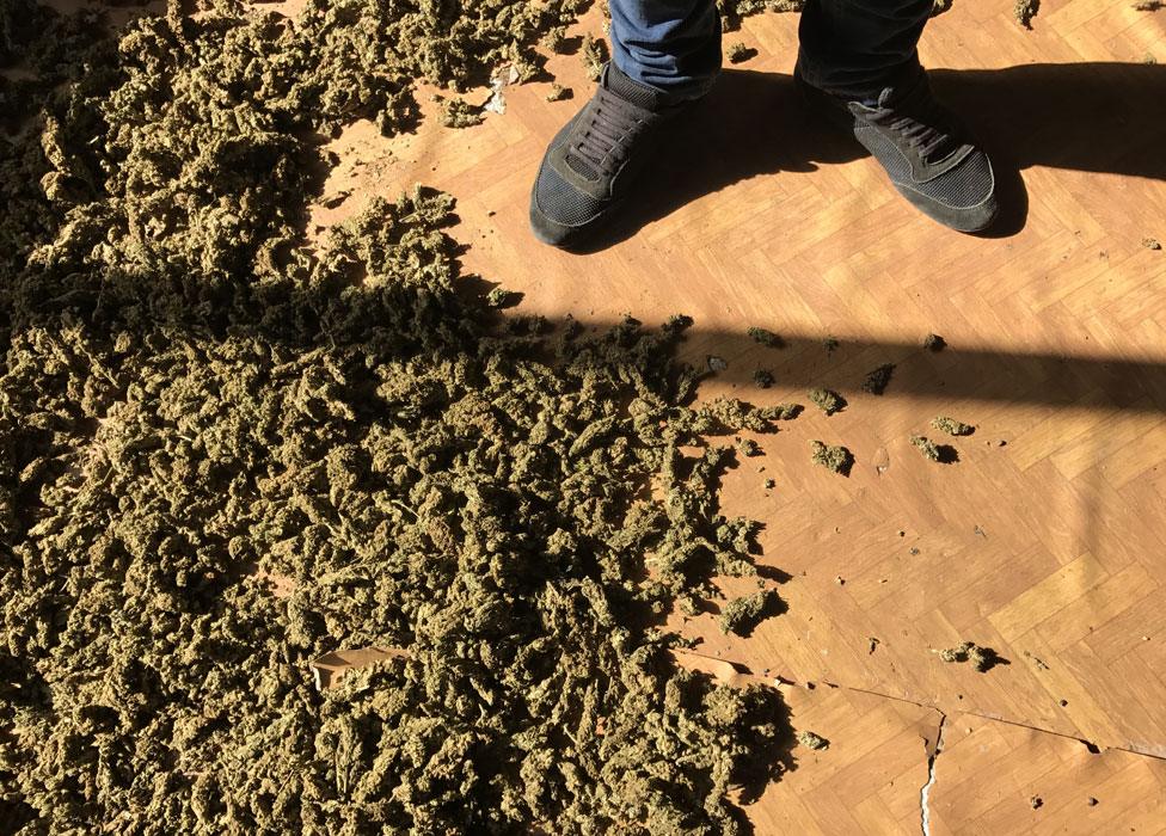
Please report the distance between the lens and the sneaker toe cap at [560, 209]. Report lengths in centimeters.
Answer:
around 136.5 centimeters
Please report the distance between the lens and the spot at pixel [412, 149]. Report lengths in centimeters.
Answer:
around 145.3 centimeters
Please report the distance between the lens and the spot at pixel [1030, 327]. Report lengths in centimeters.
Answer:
around 132.8 centimeters
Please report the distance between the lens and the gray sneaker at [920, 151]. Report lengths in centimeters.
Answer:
around 133.1 centimeters
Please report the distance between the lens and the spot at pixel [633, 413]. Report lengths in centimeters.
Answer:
around 131.6 centimeters
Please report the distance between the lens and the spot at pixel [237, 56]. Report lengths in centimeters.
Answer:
around 147.0 centimeters
